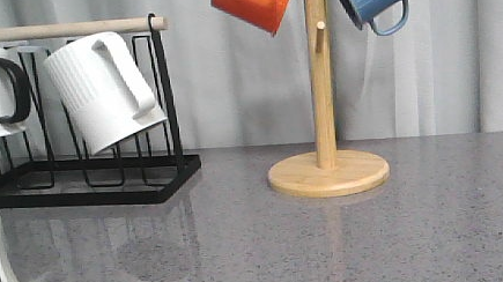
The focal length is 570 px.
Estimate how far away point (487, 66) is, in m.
0.74
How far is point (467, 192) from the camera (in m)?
0.56
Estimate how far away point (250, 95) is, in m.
0.79
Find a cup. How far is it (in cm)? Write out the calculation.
Location: (108, 97)
Endpoints: (67, 109), (138, 70)
Apparent size = sqrt((138 - 67)**2 + (109 - 70)**2) = 81 px
Physical size ~ 7.7 cm
Depth = focal length * physical size / apparent size = 570 * 7.7 / 81 = 54.2 cm
